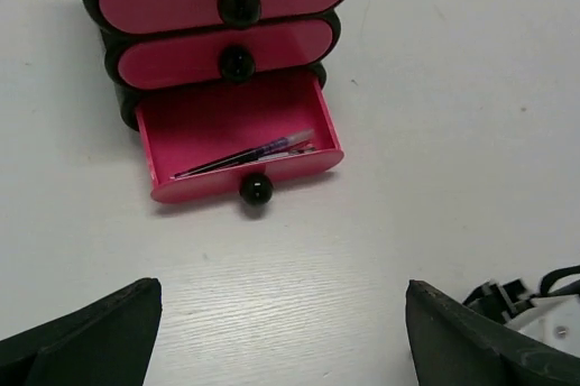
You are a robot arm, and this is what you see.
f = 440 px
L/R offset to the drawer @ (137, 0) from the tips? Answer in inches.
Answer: Left: 4.0 in.
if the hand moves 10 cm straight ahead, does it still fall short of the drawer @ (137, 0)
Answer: Yes.
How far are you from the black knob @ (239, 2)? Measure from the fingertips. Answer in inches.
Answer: 9.1 in.
